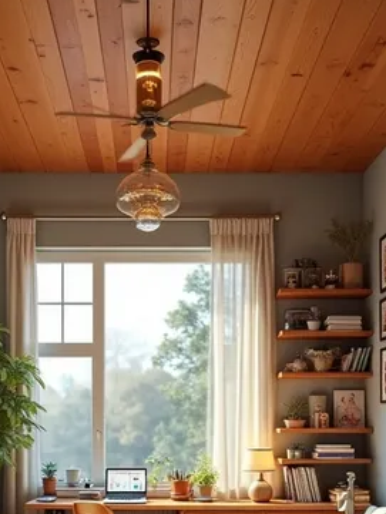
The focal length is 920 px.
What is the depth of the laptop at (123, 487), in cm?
663.3
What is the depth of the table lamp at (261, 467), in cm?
643.4
